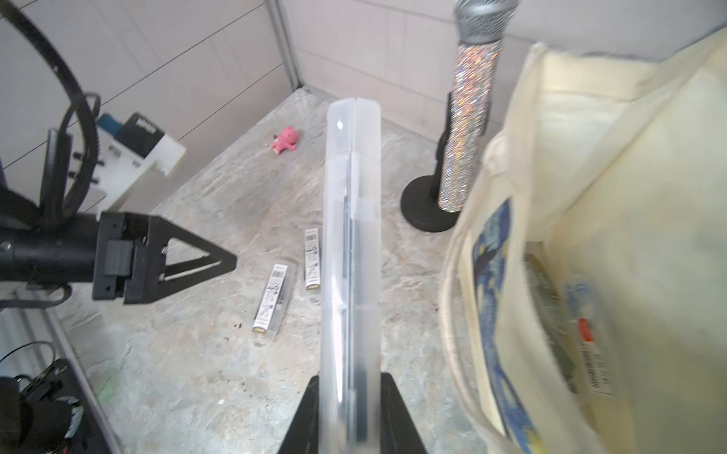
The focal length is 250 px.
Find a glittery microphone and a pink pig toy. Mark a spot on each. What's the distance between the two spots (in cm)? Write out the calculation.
Glittery microphone: at (483, 16), depth: about 21.1 cm
Pink pig toy: at (284, 142), depth: about 59.5 cm
Difference in the image plane: about 27.2 cm
Depth difference = 59.5 - 21.1 = 38.4 cm
Distance = sqrt(difference in the image plane^2 + depth difference^2) = sqrt(27.2^2 + 38.4^2) = 47.1 cm
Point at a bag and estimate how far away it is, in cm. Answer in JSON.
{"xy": [602, 180], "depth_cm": 28.5}
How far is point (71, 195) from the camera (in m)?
0.204
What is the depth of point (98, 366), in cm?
42.5
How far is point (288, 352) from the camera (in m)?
0.400
